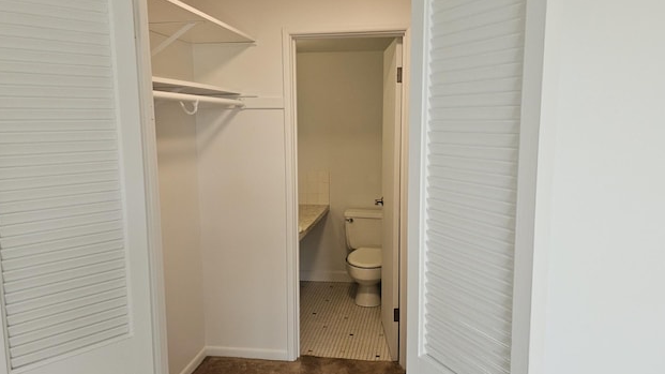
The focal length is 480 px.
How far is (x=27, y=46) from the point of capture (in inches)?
46.6

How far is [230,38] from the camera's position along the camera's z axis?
9.33ft

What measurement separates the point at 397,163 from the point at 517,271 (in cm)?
199

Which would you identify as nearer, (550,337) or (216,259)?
(550,337)

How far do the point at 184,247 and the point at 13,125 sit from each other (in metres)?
1.81

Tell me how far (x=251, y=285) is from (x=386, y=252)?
0.96 m

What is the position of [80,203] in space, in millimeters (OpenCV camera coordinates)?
(-697, 45, 1315)

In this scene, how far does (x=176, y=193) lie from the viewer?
2.78 m

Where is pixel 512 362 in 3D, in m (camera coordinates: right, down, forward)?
(0.40, 0.39, 1.05)

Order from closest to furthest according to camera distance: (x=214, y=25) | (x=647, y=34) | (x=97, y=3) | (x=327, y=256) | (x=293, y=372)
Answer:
(x=647, y=34), (x=97, y=3), (x=214, y=25), (x=293, y=372), (x=327, y=256)

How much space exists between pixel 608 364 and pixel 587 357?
48mm

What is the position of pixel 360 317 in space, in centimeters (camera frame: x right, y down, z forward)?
(23, 108, 391)

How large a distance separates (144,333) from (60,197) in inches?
19.5

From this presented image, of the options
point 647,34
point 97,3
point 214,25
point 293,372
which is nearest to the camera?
point 647,34

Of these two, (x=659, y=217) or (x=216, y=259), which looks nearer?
(x=659, y=217)

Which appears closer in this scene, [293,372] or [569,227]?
[569,227]

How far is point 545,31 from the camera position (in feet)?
3.02

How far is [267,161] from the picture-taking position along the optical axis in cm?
301

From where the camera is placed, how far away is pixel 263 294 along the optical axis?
312cm

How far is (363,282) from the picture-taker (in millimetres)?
4021

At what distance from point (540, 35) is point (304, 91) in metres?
3.75

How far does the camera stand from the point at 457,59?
117 centimetres

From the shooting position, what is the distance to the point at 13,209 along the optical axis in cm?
119
